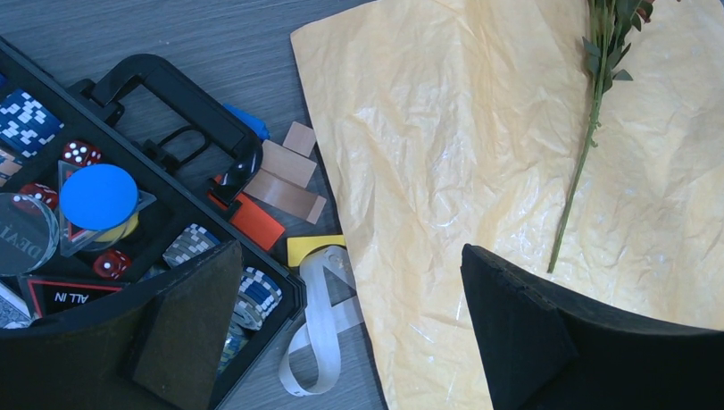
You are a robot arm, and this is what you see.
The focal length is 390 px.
Using depth, how far is pixel column 681, row 166 from pixel column 60, row 150? Roughly is fine. 594 mm.
For this image, determine the depth of pixel column 227, row 12. Roughly is fine. 363 mm.
So how far away from us is pixel column 60, row 150 in this picture? Roughly is fine. 279 mm.
For this image, is pixel column 328, row 167 less than 160 mm away from the camera? No.
Estimate depth: pixel column 249, row 131. Roughly is fine. 310 mm.
Please report the distance between the lens and pixel column 528, row 121. Roughly is fine. 400 mm.
